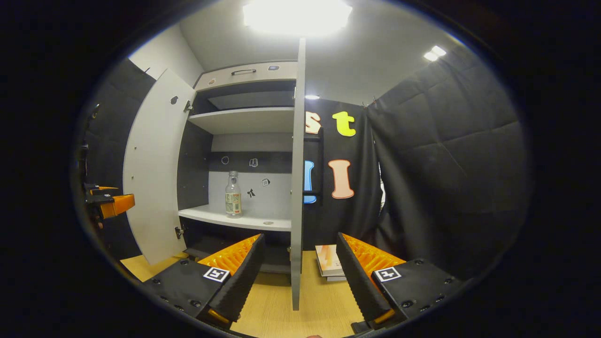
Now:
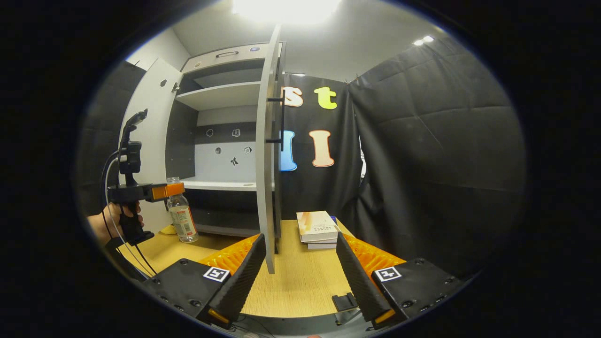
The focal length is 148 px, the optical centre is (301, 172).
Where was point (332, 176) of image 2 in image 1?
[351, 208]
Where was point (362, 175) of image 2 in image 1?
[381, 205]
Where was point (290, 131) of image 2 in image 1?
[309, 161]
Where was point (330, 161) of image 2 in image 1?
[350, 193]
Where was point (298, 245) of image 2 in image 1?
[317, 277]
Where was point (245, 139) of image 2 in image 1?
[263, 170]
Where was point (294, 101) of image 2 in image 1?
[312, 128]
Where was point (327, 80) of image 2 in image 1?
[344, 104]
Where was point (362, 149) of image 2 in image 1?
[382, 178]
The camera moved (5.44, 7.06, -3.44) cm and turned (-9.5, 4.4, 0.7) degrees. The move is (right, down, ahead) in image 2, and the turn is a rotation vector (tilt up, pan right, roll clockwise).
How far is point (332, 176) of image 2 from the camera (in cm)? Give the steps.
In image 1: (351, 208)
Lens distortion: too large to triangulate
Depth ≈ 105.0 cm
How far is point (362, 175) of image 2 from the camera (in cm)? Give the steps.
In image 1: (381, 205)
Lens distortion: too large to triangulate
Depth ≈ 109.1 cm
